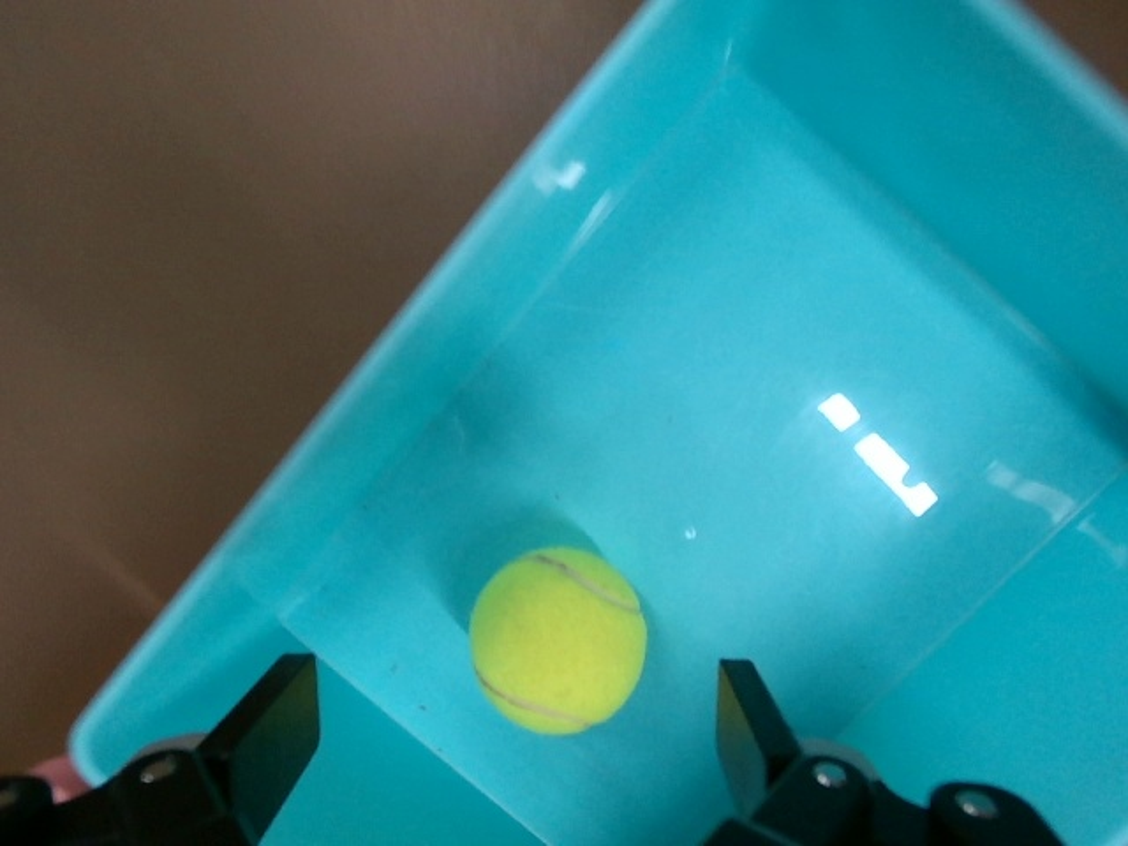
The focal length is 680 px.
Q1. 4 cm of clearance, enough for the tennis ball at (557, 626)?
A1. No.

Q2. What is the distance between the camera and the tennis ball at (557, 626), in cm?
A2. 22.6

